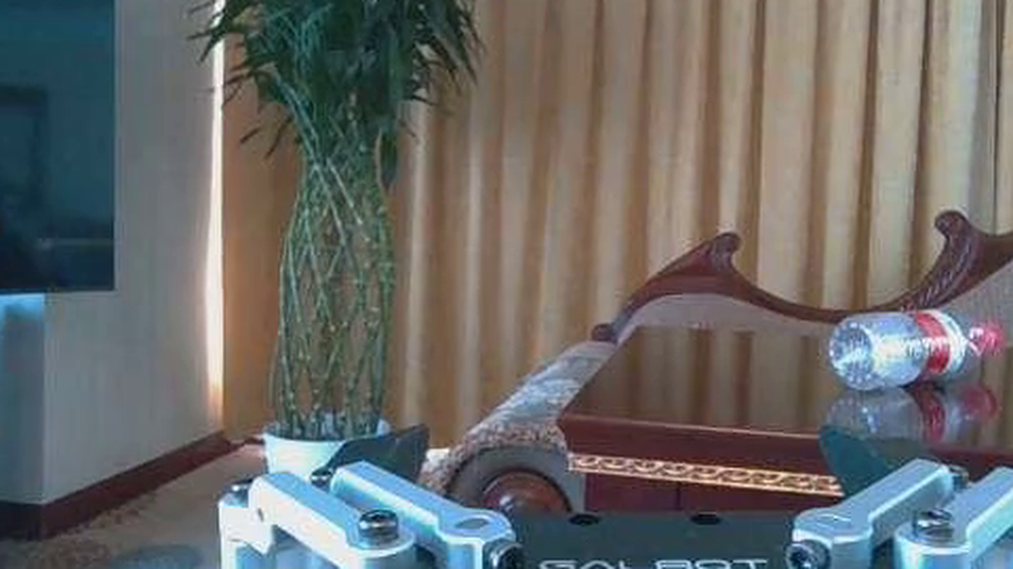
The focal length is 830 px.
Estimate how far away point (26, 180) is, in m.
1.984
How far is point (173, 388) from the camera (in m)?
2.755
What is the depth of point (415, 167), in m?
2.837
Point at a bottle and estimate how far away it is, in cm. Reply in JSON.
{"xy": [908, 348], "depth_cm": 69.9}
